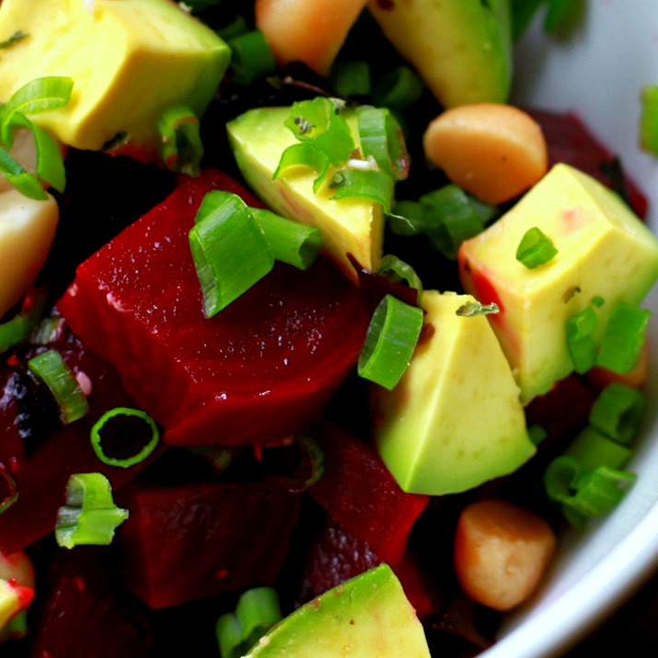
Can I get the width of the red beet cube at (x=224, y=348)?
(A) 9.9 cm (B) 2.5 cm (C) 5.0 cm (D) 19.6 cm
(B) 2.5 cm
Estimate depth: the red beet cube at (x=224, y=348).
(A) 30.1 cm (B) 17.0 cm (C) 53.5 cm
(B) 17.0 cm
